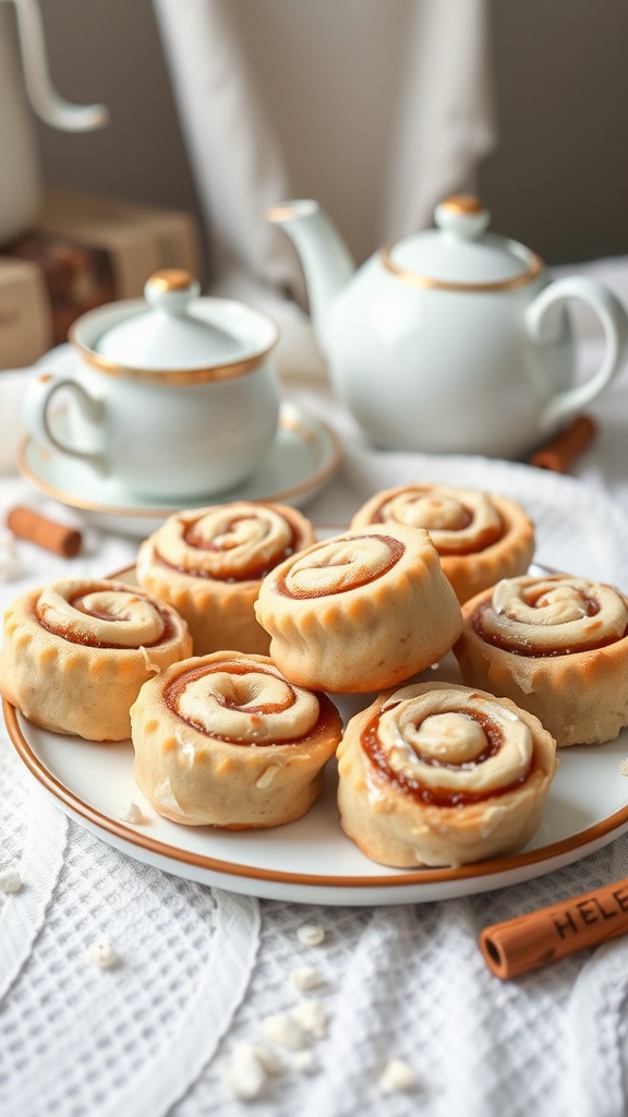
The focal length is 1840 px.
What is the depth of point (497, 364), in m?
0.848
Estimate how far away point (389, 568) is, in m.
0.646
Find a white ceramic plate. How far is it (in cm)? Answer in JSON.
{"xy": [142, 517], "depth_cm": 80.8}
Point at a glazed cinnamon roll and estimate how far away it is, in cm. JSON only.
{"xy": [443, 777], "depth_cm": 60.0}
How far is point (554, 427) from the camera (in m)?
0.879
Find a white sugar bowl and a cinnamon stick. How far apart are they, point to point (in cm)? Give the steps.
White sugar bowl: pixel (165, 392), depth ≈ 80.2 cm
Cinnamon stick: pixel (45, 531), depth ≈ 82.5 cm
Offset across the image ≈ 8.2 cm
Depth offset = 82.5 − 80.2 = 2.3 cm
Total distance = √(offset across the image² + depth offset²) = √(8.2² + 2.3²) = 8.5 cm
